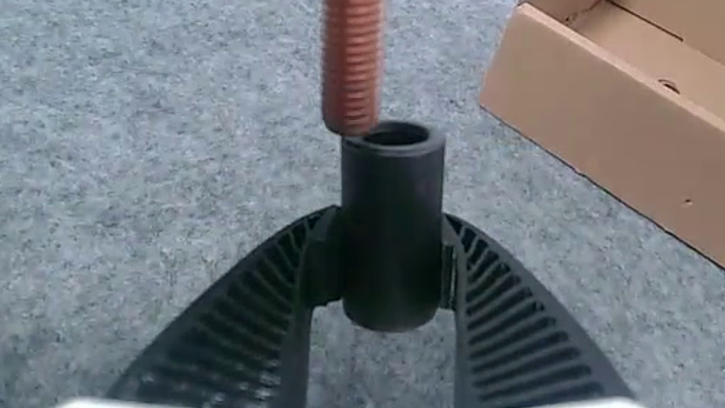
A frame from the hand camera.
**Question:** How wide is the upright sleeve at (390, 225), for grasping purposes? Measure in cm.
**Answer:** about 2.0 centimeters

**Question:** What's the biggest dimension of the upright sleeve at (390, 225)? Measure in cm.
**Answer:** about 4.2 centimeters

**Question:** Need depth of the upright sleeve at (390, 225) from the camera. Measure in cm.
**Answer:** about 11.8 centimeters

